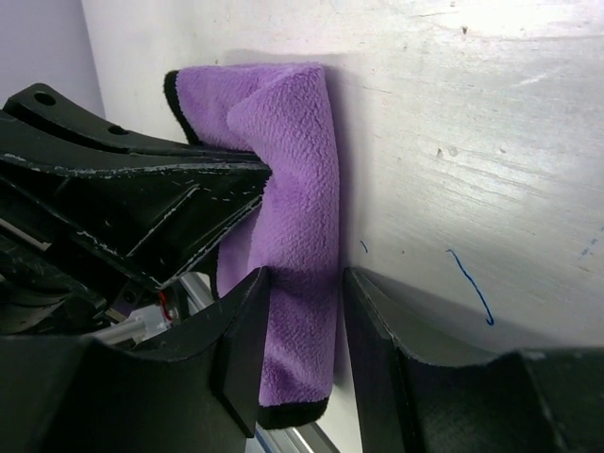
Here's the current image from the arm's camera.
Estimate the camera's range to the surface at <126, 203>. 15.5 cm or so.
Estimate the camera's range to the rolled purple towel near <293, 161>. 13.2 cm or so.
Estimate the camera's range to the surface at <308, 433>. 22.0 cm or so.
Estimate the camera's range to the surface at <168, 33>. 26.4 cm or so.
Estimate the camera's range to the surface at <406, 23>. 10.3 cm or so.
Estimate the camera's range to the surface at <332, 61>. 13.1 cm or so.
